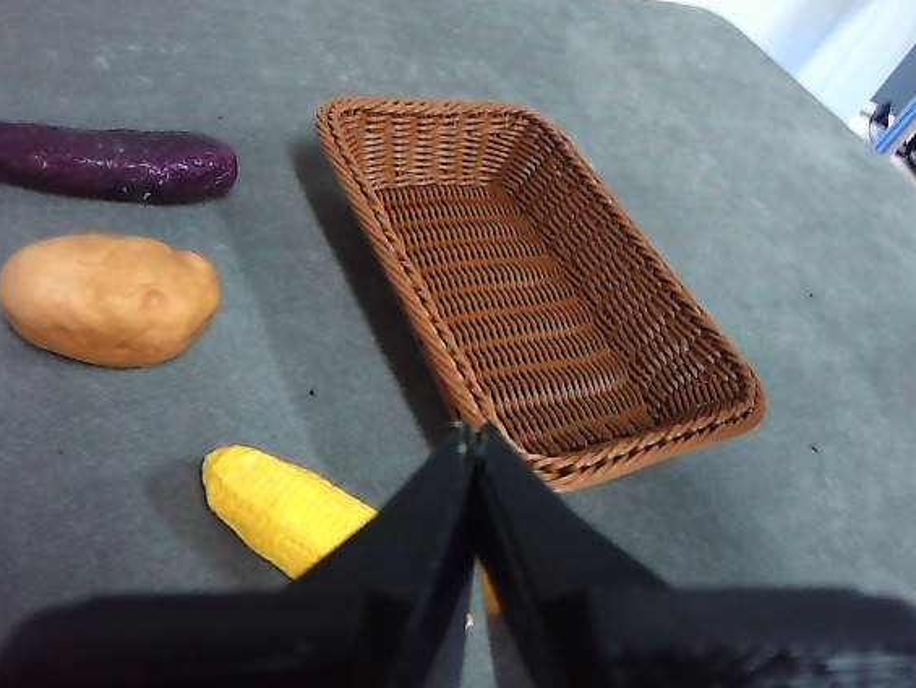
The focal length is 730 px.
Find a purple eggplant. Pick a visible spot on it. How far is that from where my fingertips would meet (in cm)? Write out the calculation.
Where the fingertips would meet: at (480, 476), depth ≈ 12.3 cm
Purple eggplant: at (158, 167), depth ≈ 42.5 cm
Ahead = object depth − fingertip depth = 42.5 − 12.3 = 30.2 cm
Right of the fingertips ≈ -18.3 cm
Down from the fingertips ≈ -10.5 cm
Total distance = √(ahead² + right² + down²) = √(30.2² + (-18.3)² + (-10.5)²) = 36.8 cm
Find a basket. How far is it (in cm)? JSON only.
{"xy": [565, 338], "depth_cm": 48.7}
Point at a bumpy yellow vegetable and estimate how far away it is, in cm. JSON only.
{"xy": [284, 508], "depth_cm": 30.7}
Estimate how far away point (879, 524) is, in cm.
49.1
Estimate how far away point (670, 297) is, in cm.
47.8
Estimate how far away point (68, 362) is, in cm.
35.4
